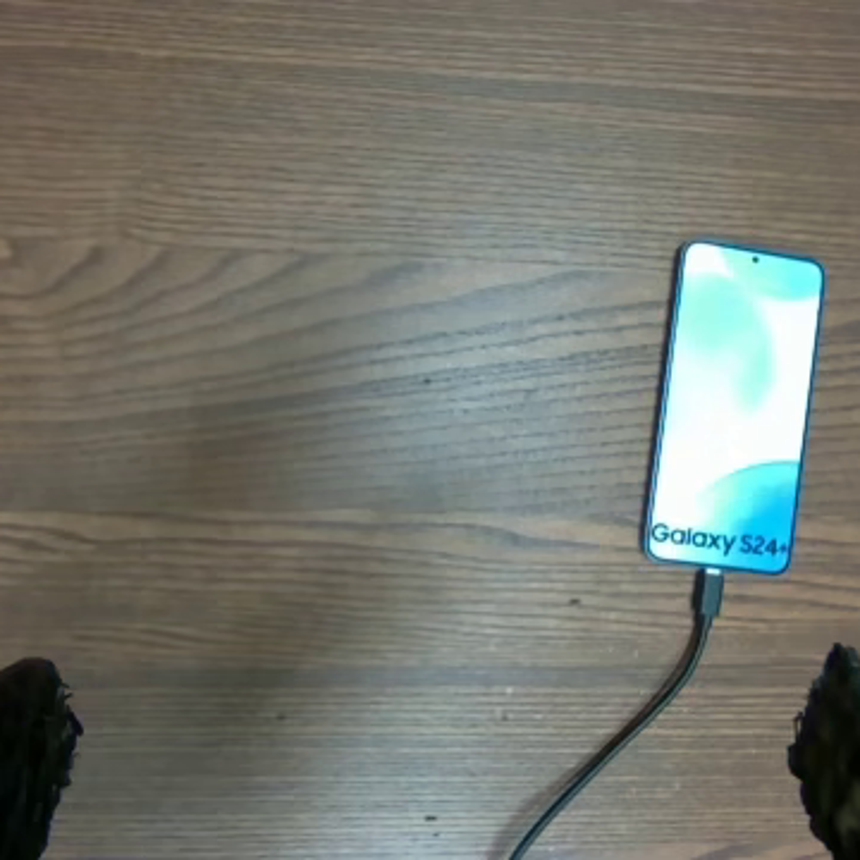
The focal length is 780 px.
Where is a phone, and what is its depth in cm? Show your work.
Position in the image: (736, 395)
Edges: (714, 568), (754, 250)
Span in the image = sqrt((754 - 714)^2 + (568 - 250)^2) = 321 px
Physical span ≈ 15.8 cm
Depth = focal length * physical span / span in the image = 780 * 15.8 / 321 = 38.4 cm
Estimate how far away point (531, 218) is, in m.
0.38
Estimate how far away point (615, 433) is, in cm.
38.4
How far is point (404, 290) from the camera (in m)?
0.37
